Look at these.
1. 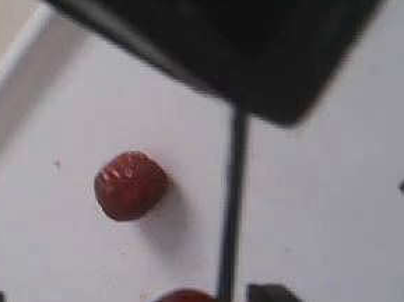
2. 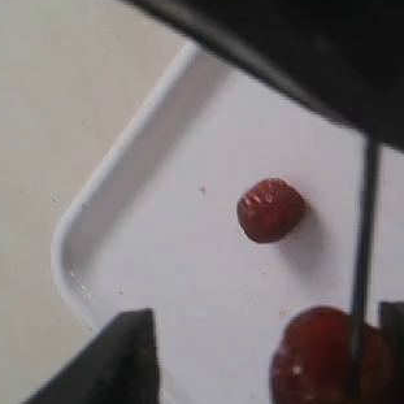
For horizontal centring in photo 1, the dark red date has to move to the right.
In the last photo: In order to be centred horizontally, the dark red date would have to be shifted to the left.
